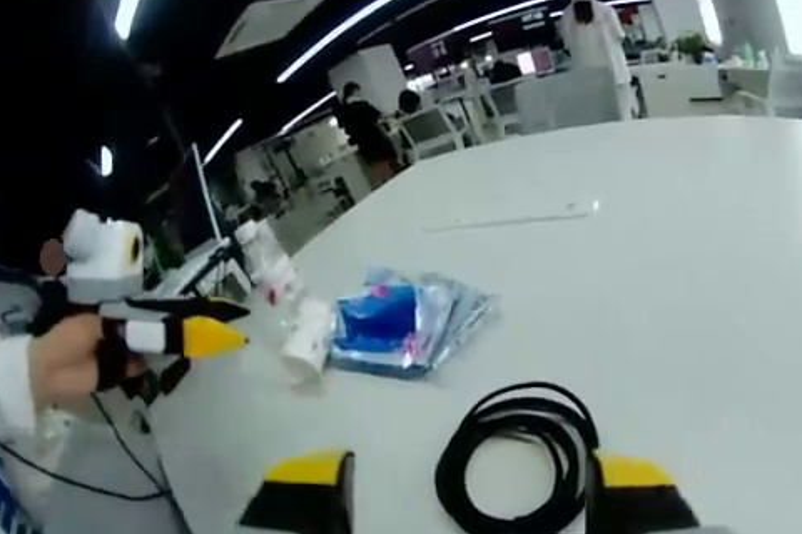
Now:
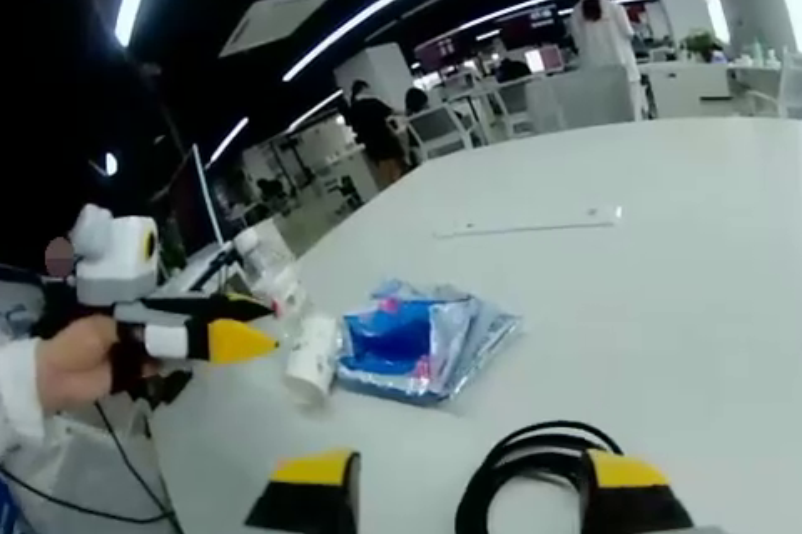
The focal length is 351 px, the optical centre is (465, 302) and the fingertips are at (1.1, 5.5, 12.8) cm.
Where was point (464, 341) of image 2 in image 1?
[447, 321]
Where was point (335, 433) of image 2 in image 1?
[327, 409]
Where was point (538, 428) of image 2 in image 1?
[512, 390]
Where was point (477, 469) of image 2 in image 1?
[455, 432]
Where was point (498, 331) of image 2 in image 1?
[478, 309]
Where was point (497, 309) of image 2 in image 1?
[477, 291]
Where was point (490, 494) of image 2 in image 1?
[468, 453]
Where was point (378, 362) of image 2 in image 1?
[368, 341]
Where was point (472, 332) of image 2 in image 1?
[454, 313]
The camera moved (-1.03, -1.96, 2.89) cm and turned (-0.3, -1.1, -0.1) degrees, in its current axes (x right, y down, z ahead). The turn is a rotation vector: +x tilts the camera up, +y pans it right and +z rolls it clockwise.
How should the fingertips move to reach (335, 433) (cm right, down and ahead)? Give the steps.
Match in image 1: (327, 409)
Lens distortion: too large to triangulate
Depth ≈ 29.9 cm
Right of the camera ≈ -12.3 cm
Down from the camera ≈ 12.4 cm
Offset = (right, down, depth) - fingertips = (-12.3, 12.4, 29.9) - (1.1, 5.5, 12.8) = (-13.4, 6.9, 17.1) cm
Would the fingertips close on that exact spot? no
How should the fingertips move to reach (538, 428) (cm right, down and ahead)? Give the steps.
Match in image 1: (512, 390)
Lens distortion: too large to triangulate
Depth ≈ 22.4 cm
Right of the camera ≈ 5.0 cm
Down from the camera ≈ 8.5 cm
Offset = (right, down, depth) - fingertips = (5.0, 8.5, 22.4) - (1.1, 5.5, 12.8) = (3.9, 3.0, 9.6) cm
Would the fingertips close on that exact spot? no
